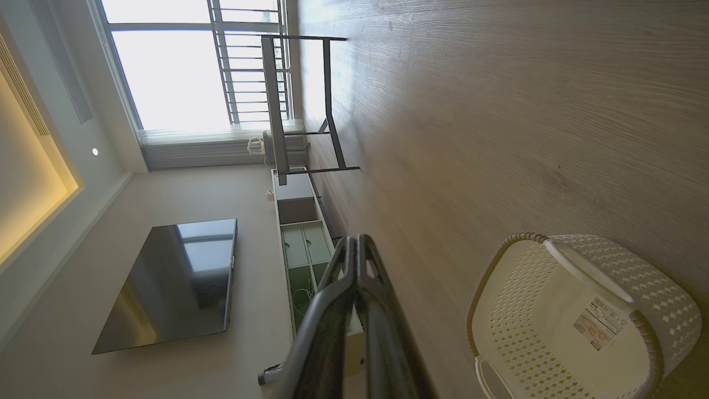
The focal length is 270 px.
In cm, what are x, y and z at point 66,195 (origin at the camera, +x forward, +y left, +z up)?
(217.7, 241.4, 1.4)

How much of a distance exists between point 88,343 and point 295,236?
126.1cm

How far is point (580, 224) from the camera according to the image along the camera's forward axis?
1.422 ft

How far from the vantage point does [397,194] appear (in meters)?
1.100

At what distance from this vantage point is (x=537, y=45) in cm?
46.9

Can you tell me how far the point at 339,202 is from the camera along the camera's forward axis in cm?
210.3

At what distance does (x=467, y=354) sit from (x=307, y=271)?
1.127 m

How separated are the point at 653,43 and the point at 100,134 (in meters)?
3.801

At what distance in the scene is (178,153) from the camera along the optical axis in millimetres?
3058

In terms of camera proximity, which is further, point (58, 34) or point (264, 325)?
point (58, 34)

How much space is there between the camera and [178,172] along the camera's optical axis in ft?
9.986

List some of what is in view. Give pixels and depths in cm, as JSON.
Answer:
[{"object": "basket", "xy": [575, 322], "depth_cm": 43.9}, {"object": "low cabinet", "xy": [301, 250], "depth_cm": 179.1}, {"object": "television", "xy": [172, 282], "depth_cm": 167.8}]

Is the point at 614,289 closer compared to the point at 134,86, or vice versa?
the point at 614,289

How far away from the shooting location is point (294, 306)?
165.8cm

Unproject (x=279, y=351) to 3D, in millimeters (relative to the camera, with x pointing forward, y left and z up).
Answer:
(1471, 406, -839)

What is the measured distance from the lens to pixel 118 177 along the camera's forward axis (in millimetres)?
2869

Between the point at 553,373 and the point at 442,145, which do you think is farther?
the point at 442,145

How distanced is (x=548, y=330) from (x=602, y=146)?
32.0 centimetres
